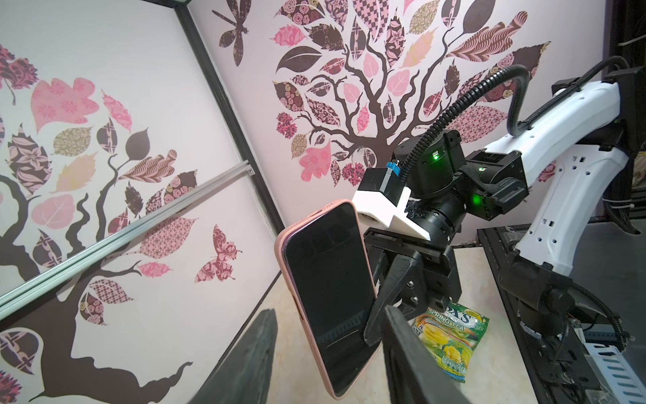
Checking the spot at (446,370) against the spot at (436,32), the farther from the camera turns out to be the spot at (436,32).
Checking the spot at (447,118) against the spot at (76,148), the farther from the camera turns out to be the spot at (76,148).
Checking the spot at (301,75) against the spot at (427,53), the farther from the camera turns out to be the spot at (301,75).
